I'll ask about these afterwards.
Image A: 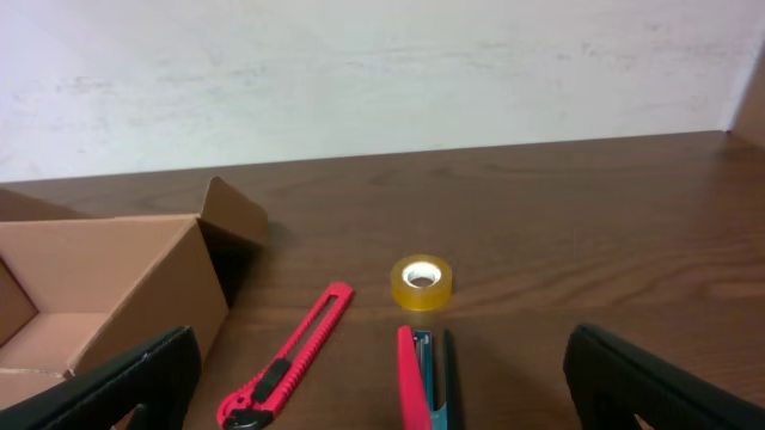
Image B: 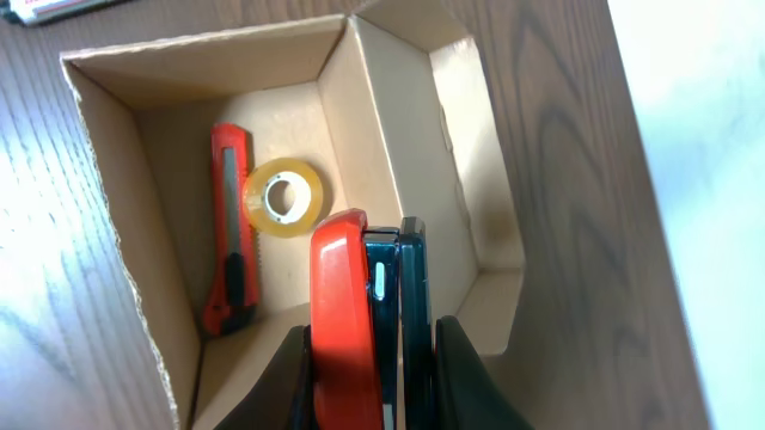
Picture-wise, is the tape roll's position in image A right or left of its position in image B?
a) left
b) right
b
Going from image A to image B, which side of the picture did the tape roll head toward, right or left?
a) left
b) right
a
